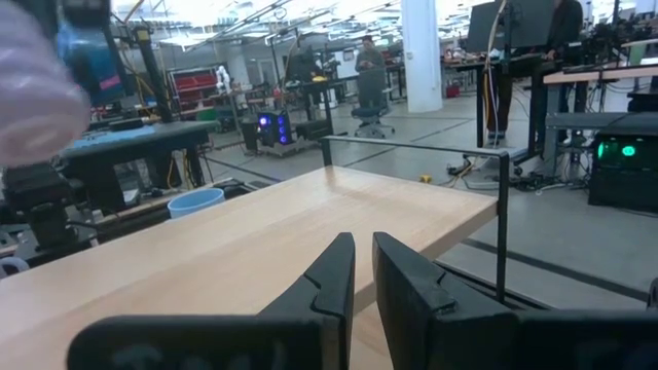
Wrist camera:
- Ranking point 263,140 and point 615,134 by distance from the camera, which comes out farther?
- point 263,140
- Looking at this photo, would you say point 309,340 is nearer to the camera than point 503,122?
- yes
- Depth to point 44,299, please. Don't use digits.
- twenty-one centimetres
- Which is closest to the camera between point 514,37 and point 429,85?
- point 514,37
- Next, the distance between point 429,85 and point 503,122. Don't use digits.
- one hundred fifty-nine centimetres
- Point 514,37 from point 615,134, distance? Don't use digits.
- one hundred two centimetres
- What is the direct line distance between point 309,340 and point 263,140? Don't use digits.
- three hundred seventy-seven centimetres
